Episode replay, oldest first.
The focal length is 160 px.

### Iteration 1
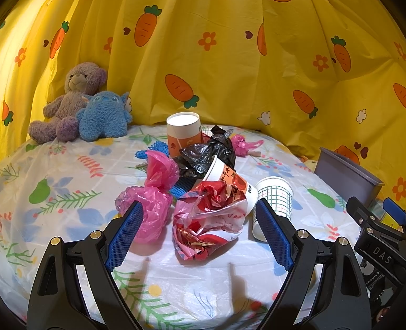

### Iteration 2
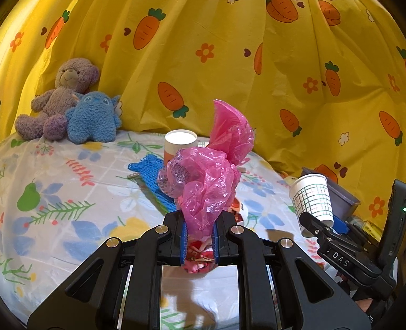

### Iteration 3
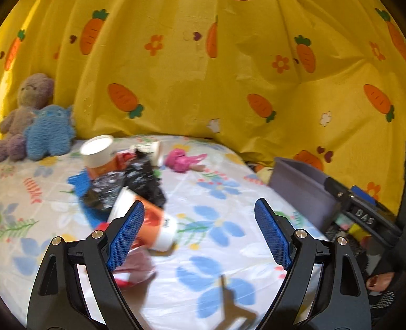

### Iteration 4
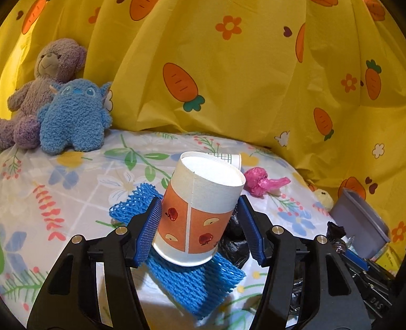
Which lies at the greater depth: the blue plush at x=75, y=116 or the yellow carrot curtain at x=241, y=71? the yellow carrot curtain
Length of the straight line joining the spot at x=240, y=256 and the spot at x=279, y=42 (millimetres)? ~456 mm
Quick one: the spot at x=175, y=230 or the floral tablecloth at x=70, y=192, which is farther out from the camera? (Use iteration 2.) the floral tablecloth at x=70, y=192
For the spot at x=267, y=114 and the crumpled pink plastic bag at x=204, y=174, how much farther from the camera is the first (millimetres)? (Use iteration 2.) ~544 mm
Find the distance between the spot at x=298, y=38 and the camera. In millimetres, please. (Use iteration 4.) ~259 mm
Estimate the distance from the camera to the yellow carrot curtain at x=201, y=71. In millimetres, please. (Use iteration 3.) ~438 mm
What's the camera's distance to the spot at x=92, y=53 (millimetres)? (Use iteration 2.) ~404 mm
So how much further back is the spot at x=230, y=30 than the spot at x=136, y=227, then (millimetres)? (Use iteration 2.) ~202 mm
